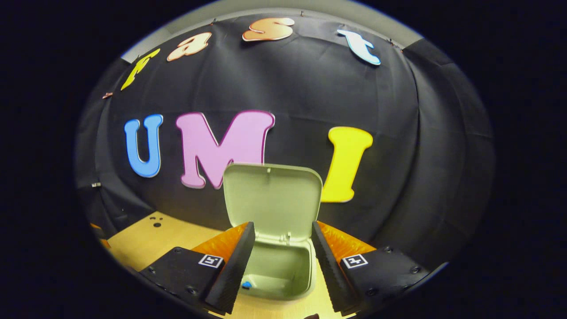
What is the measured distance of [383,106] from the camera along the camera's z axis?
0.38 meters

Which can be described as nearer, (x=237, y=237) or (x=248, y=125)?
(x=237, y=237)

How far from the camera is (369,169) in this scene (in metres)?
0.44

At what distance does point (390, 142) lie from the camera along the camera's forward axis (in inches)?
16.10

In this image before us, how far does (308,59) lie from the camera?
13.27 inches

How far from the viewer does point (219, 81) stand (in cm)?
34.9

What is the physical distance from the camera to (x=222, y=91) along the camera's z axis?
1.184 feet

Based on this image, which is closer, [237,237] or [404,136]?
[237,237]

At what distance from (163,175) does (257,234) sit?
0.49 m

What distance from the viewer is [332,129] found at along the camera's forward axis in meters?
0.40

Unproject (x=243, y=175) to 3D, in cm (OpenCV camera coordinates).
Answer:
(-7.8, 2.5, 26.5)

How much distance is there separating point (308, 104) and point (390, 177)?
0.45m

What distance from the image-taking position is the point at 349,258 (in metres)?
0.06

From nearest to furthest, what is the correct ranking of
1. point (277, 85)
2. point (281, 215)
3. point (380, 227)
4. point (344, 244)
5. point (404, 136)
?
point (344, 244)
point (281, 215)
point (277, 85)
point (404, 136)
point (380, 227)

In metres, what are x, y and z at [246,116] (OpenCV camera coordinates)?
(-0.111, -0.158, 0.386)

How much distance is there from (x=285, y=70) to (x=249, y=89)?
5.21 inches

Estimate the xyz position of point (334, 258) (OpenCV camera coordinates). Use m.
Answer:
(0.034, 0.073, 0.072)

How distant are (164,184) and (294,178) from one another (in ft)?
1.93

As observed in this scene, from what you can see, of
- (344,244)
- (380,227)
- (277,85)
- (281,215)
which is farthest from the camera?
(380,227)

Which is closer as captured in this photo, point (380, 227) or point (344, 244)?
point (344, 244)

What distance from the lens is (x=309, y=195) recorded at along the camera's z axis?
252 mm

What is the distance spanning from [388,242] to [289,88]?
2.776 feet

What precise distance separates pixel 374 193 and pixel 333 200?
184mm
